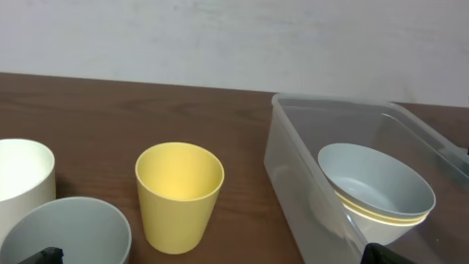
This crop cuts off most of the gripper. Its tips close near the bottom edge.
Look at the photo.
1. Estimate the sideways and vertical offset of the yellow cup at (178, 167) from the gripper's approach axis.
27 mm to the left, then 73 mm down.
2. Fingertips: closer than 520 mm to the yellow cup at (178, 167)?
Yes.
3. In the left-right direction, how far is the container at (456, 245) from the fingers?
260 mm to the right.
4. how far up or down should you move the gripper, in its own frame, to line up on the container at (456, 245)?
154 mm down.
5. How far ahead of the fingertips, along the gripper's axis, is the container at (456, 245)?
~173 mm.
